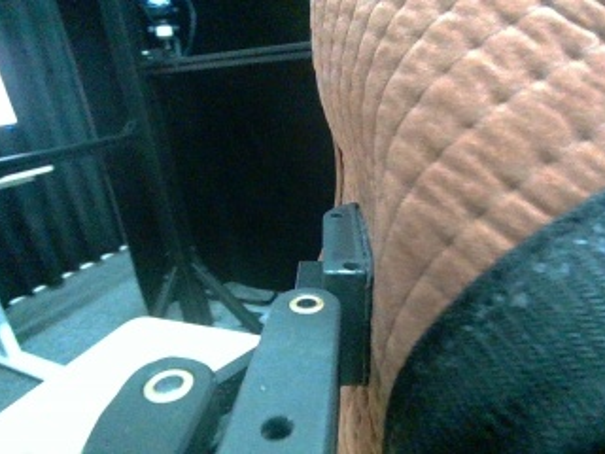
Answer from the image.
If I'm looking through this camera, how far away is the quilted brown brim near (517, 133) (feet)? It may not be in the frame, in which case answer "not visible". 0.2
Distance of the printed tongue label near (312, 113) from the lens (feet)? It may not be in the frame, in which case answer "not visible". not visible
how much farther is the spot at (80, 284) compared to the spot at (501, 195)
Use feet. 7.1
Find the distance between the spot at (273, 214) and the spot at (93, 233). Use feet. 4.6
